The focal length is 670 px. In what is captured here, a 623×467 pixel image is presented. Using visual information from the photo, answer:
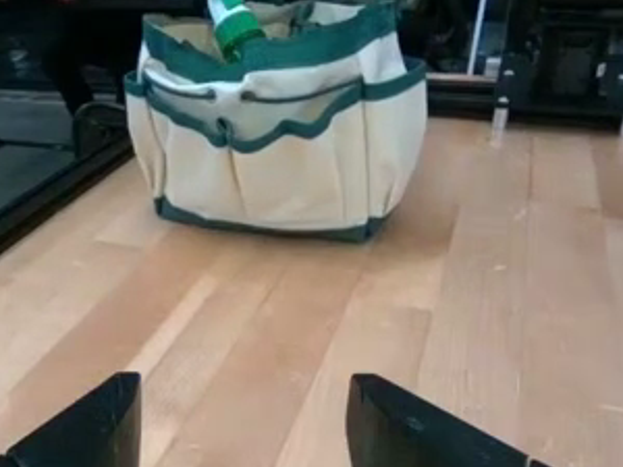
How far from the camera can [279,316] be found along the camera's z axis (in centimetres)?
37.3

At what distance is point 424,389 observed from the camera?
0.325m

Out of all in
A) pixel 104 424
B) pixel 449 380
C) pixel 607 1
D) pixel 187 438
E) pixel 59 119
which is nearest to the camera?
pixel 104 424

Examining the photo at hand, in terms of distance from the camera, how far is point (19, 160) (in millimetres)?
2773

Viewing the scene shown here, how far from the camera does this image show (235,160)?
1.328 feet

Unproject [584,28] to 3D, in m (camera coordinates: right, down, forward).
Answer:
(0.228, -0.175, 0.646)

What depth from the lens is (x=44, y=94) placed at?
3.424m

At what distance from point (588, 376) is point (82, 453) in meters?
0.313

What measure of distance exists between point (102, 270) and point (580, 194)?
0.349 m

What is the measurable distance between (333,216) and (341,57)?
0.097m

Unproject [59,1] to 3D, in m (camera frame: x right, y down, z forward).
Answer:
(-0.750, -0.694, 1.943)

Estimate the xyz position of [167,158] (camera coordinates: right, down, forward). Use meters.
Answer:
(-0.094, -0.049, 0.432)

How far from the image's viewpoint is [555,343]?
0.364 metres

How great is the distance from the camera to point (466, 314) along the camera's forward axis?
0.384 meters

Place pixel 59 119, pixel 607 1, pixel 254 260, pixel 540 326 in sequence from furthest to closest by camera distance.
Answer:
pixel 59 119 → pixel 607 1 → pixel 254 260 → pixel 540 326

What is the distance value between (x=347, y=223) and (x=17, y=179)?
97.31 inches

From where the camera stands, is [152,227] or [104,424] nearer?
[104,424]

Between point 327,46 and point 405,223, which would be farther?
point 405,223

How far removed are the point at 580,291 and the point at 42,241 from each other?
33.5 centimetres

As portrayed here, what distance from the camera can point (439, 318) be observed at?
37.8cm

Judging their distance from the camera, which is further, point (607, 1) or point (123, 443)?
point (607, 1)

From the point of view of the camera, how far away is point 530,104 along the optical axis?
0.665 meters

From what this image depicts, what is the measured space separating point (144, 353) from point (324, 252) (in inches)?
5.90
